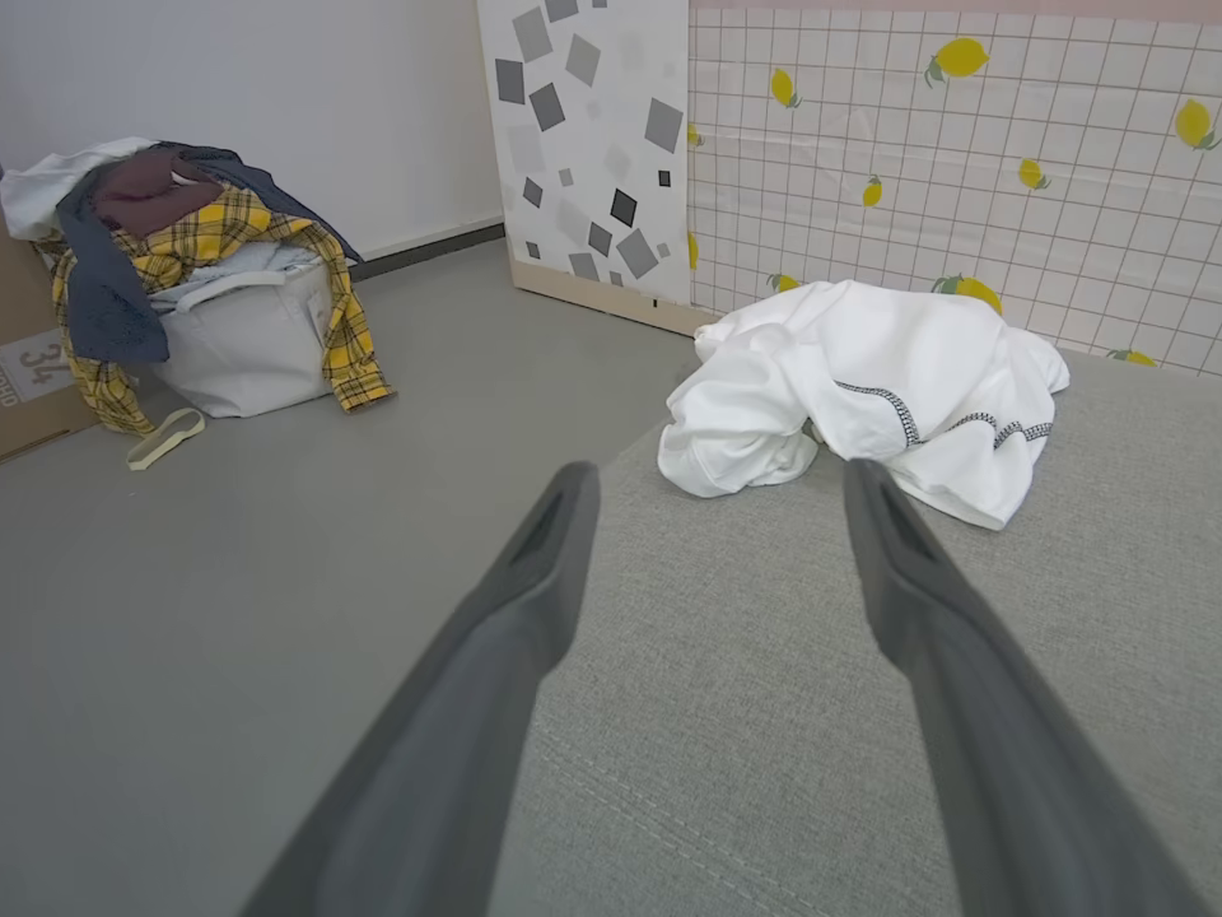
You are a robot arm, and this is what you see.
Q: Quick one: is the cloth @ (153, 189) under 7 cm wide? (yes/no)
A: No.
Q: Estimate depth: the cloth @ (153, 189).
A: 91.2 cm.
